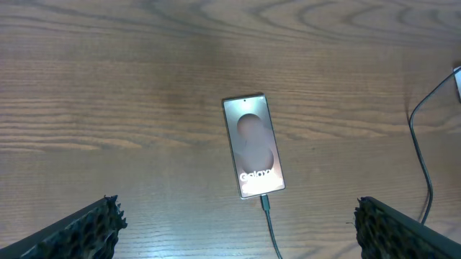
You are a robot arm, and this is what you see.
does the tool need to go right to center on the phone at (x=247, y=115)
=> Yes
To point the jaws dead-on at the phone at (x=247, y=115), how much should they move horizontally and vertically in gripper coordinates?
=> The gripper should go 0.025 m right and 0.078 m down.
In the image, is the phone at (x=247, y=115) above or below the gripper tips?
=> In the image, the phone at (x=247, y=115) is above the gripper tips.
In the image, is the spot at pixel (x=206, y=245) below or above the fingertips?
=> The spot at pixel (x=206, y=245) appears below the fingertips in the image.
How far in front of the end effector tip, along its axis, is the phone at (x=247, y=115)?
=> 0.291 m more.
